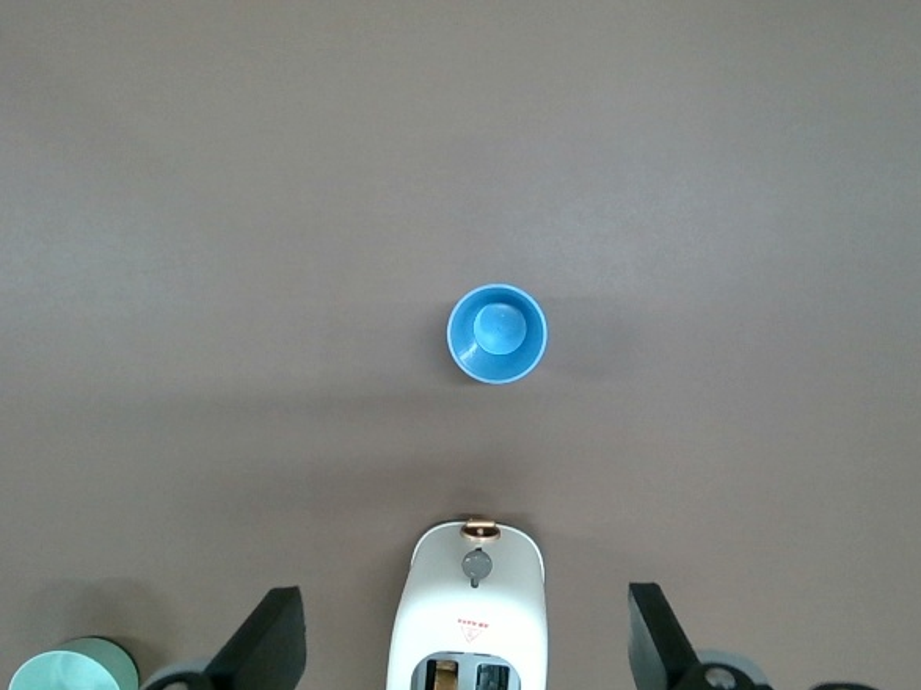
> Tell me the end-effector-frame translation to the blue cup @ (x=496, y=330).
0.006m right, then 0.057m up, then 0.431m forward
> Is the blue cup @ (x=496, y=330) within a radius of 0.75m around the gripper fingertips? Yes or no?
yes
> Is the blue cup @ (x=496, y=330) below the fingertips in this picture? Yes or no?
no
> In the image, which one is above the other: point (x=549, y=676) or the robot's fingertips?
the robot's fingertips
